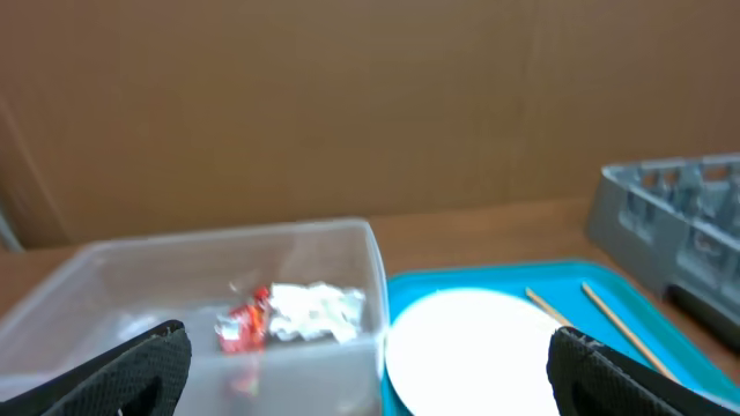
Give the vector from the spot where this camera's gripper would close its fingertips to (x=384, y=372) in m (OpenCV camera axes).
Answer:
(0.013, 0.122, 0.261)

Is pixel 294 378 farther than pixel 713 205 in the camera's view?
No

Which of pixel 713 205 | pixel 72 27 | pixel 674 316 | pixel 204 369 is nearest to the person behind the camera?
pixel 204 369

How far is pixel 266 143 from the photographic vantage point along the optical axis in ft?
1.95

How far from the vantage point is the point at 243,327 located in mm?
411

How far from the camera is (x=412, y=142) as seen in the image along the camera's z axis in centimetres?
61.8

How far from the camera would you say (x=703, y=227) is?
1.302 feet

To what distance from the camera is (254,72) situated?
1.783 feet

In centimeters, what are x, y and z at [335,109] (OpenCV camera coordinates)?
(-5.5, -15.4, 58.0)

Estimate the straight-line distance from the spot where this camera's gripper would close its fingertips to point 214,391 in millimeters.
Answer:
238

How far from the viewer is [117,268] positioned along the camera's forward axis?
0.42m

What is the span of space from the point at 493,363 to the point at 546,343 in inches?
2.39

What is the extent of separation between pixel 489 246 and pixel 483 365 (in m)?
0.23

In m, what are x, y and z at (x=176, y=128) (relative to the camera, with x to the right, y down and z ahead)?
(-0.297, -0.122, 0.568)

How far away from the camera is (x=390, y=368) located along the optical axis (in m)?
0.35

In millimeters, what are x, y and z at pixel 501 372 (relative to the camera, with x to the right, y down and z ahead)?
(125, 157, 359)

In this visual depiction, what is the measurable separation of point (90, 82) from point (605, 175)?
0.74m

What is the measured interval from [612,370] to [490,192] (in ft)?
2.06

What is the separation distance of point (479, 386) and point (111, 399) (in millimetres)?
341

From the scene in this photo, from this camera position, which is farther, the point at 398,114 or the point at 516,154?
the point at 516,154

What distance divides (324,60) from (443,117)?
205mm

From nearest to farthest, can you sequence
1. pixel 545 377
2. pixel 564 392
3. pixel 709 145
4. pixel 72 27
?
pixel 564 392 < pixel 545 377 < pixel 72 27 < pixel 709 145

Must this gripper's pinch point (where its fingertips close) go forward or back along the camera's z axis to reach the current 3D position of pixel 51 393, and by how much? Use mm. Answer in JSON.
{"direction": "back", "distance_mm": 36}

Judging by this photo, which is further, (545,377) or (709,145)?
(709,145)

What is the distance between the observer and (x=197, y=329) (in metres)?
0.43

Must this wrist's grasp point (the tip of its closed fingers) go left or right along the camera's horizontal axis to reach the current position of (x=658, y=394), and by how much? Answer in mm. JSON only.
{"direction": "right", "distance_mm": 49}

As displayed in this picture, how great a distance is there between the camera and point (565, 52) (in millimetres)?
578
